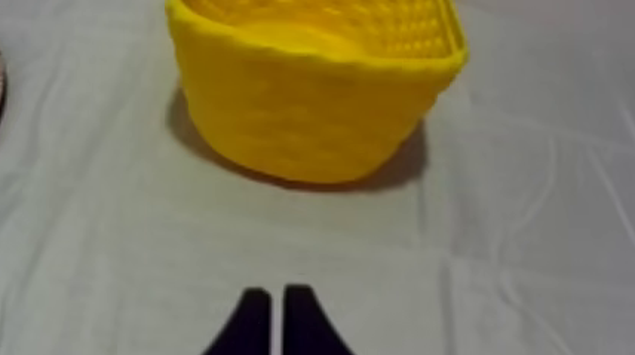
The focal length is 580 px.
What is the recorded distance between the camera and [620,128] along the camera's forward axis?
1.722 ft

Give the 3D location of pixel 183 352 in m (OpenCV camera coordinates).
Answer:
(-0.067, 0.088, 0.276)

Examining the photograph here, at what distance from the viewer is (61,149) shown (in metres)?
0.36

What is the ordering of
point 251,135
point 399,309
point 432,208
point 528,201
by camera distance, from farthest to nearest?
1. point 528,201
2. point 432,208
3. point 251,135
4. point 399,309

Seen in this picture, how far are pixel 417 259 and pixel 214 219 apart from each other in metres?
0.13

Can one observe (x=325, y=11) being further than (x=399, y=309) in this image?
Yes

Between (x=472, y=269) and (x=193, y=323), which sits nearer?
(x=193, y=323)

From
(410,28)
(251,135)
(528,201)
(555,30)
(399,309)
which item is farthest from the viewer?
(555,30)

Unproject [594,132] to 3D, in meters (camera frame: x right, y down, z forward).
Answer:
(0.263, -0.044, 0.504)

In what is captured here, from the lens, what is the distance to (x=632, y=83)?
603 mm

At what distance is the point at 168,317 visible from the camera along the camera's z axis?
0.29 meters

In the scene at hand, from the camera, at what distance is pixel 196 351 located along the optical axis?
0.28 meters

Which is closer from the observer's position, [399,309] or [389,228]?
[399,309]

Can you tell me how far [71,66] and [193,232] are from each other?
19.0 centimetres

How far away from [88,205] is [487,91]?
0.36 metres

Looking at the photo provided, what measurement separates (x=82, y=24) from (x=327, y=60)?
27.7 cm

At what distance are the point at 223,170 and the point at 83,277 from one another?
0.12 metres

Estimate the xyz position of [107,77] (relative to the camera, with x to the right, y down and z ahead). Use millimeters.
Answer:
(-159, -77, 415)

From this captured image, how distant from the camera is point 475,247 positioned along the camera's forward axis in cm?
36.9

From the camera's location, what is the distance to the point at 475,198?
40.4cm

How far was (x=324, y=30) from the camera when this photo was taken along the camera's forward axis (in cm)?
50.6

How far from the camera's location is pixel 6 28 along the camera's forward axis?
1.437ft

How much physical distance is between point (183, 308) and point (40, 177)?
13.2 cm
